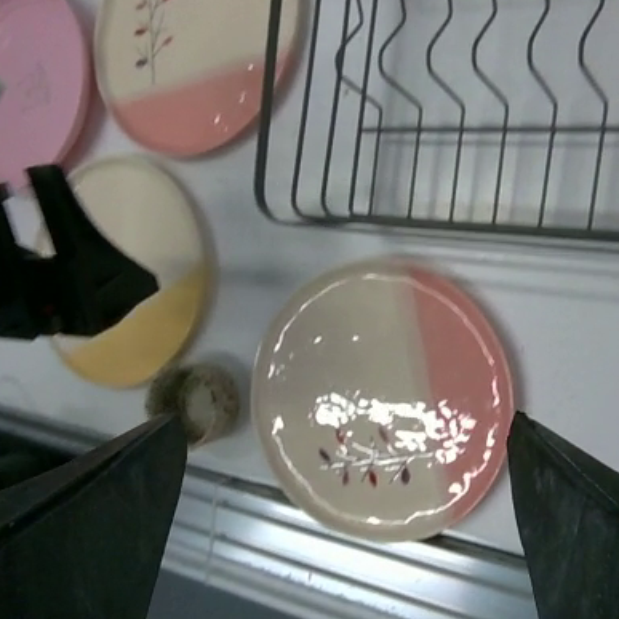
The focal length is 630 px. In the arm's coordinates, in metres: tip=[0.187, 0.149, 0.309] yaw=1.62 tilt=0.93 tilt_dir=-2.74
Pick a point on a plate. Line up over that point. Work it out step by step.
Plate: at (383, 389)
Going straight down, the gripper lands at: (554, 371)
Gap right in the image ≈ -0.122 m
Gap up in the image ≈ -0.015 m
Image right, in the arm's axes = (cos(yaw), sin(yaw)) = (cos(1.62), sin(1.62)) = (-0.049, 0.999)
Image up, in the arm's axes = (-sin(yaw), cos(yaw)) = (-0.999, -0.049)
Move = gap right * image right + gap up * image up = -0.122 * (-0.049, 0.999) + (-0.015) * (-0.999, -0.049) = (0.021, -0.121) m
New position = tip + move = (0.187, 0.149) + (0.021, -0.121) = (0.208, 0.028) m
Distance to move = sqrt(0.021^2 + (-0.121)^2) = 0.123 m
Lined up before the move (within 0.02 m)? 0.123 >= 0.02, so no
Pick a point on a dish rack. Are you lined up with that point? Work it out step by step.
Dish rack: at (472, 104)
Going straight down, the gripper lands at: (554, 371)
Gap right in the image ≈ -0.055 m
Gap up in the image ≈ 0.185 m
Image right, in the arm's axes = (cos(yaw), sin(yaw)) = (cos(1.62), sin(1.62)) = (-0.049, 0.999)
Image up, in the arm's axes = (-sin(yaw), cos(yaw)) = (-0.999, -0.049)
Move = gap right * image right + gap up * image up = -0.055 * (-0.049, 0.999) + 0.185 * (-0.999, -0.049) = (-0.182, -0.064) m
New position = tip + move = (0.187, 0.149) + (-0.182, -0.064) = (0.005, 0.085) m
Distance to move = sqrt((-0.182)^2 + (-0.064)^2) = 0.193 m
Lined up (within 0.02 m)? 0.193 >= 0.02, so no
